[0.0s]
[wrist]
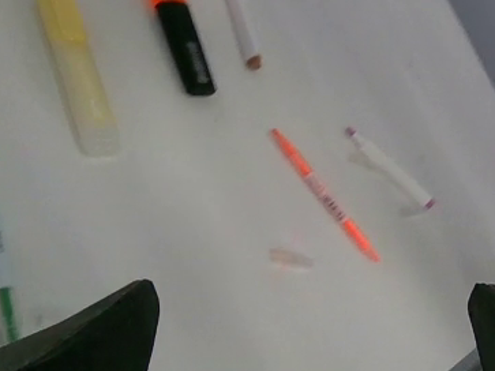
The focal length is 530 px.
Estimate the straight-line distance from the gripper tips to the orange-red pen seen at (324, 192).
roughly 29.0 cm
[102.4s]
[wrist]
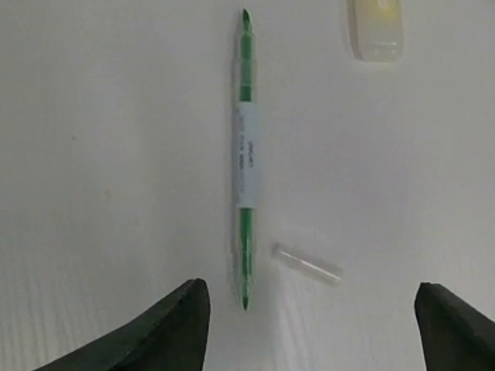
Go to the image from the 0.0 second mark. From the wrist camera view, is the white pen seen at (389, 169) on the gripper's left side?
No.
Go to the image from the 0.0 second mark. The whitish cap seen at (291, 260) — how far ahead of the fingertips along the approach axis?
The whitish cap seen at (291, 260) is 15.5 cm ahead.
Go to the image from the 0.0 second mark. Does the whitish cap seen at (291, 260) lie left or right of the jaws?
For the whitish cap seen at (291, 260), it's left.
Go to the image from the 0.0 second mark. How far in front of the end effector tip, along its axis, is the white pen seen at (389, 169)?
Close to 28.7 cm.
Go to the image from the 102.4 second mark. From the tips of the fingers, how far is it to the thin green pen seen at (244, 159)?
11.0 cm.
